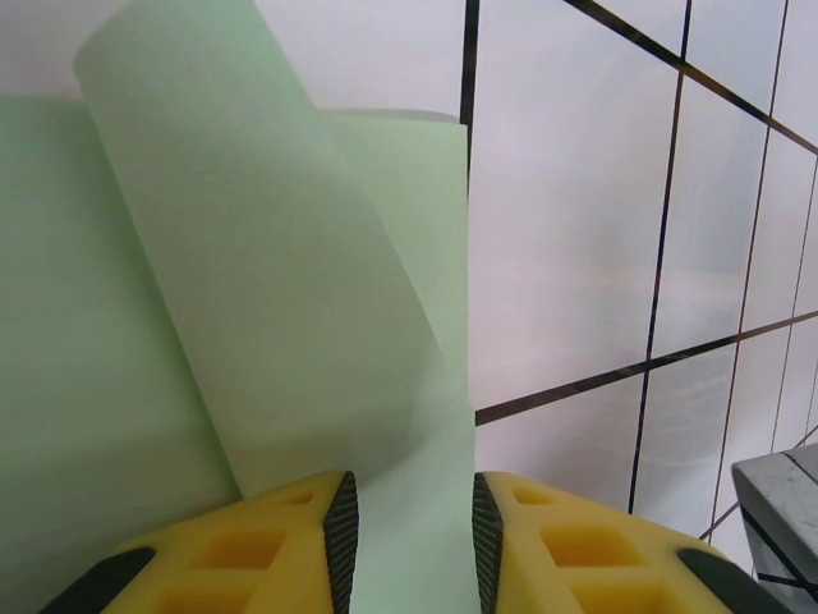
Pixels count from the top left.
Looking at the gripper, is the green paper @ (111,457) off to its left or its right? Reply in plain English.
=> My answer: left.
